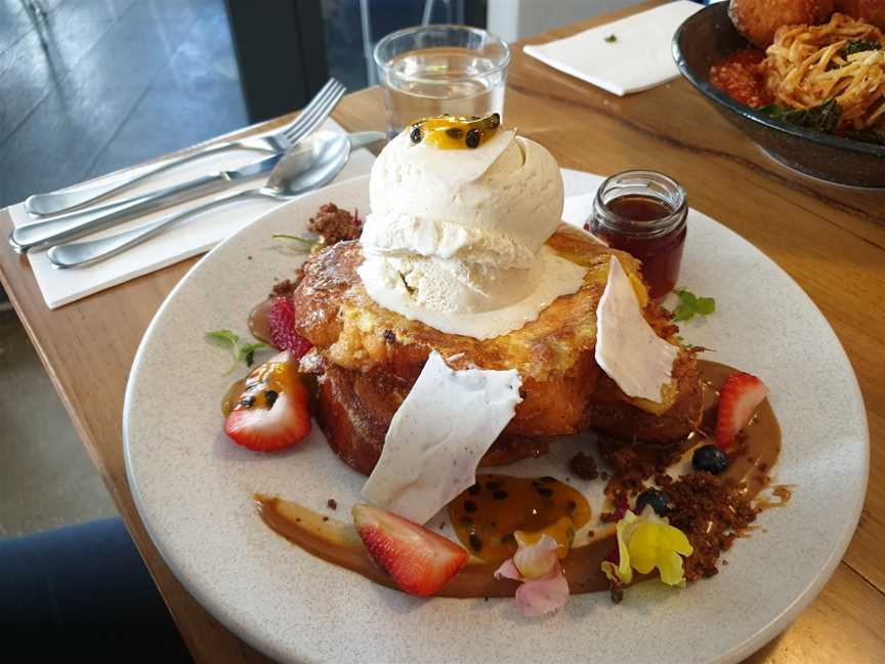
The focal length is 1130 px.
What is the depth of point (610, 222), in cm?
46.7
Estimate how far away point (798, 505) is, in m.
0.388
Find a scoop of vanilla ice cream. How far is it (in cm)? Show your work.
Location: (460, 222)
Edges: (364, 253), (560, 188)
Size in the image = sqrt((560 - 364)**2 + (253 - 188)**2) = 206 px
Actual size ~ 7.4 cm
Distance = focal length * actual size / size in the image = 1130 * 7.4 / 206 = 40.6 cm
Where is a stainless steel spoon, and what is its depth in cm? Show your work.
Location: (277, 187)
Edges: (55, 266), (384, 134)
Size in the image = sqrt((384 - 55)**2 + (266 - 134)**2) = 354 px
Actual size ~ 16.8 cm
Distance = focal length * actual size / size in the image = 1130 * 16.8 / 354 = 53.6 cm
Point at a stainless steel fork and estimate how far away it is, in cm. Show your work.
Location: (255, 142)
Edges: (31, 213), (344, 90)
Size in the image = sqrt((344 - 31)**2 + (213 - 90)**2) = 336 px
Actual size ~ 16.6 cm
Distance = focal length * actual size / size in the image = 1130 * 16.6 / 336 = 55.8 cm
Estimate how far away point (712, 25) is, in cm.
57.7
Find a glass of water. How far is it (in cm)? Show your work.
Location: (440, 73)
Edges: (378, 78), (506, 68)
Size in the image = sqrt((506 - 378)**2 + (78 - 68)**2) = 128 px
Actual size ~ 6.5 cm
Distance = focal length * actual size / size in the image = 1130 * 6.5 / 128 = 57.4 cm
